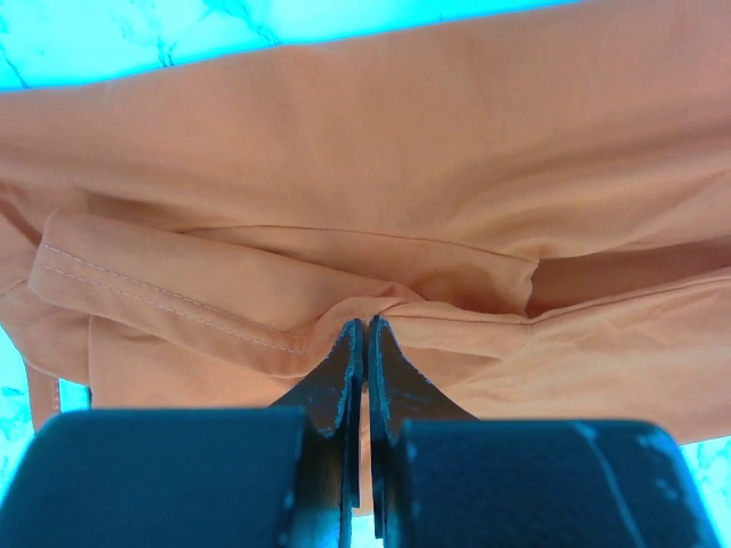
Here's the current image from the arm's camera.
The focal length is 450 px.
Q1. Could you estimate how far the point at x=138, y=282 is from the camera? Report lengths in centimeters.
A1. 16.2 cm

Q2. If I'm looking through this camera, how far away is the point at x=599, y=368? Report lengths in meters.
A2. 0.199 m

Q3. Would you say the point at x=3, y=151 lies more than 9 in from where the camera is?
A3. no

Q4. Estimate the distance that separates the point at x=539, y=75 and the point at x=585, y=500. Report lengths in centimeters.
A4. 16.0 cm

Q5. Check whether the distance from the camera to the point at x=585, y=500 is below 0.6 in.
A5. no

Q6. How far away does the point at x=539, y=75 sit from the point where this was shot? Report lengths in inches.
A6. 6.2 in

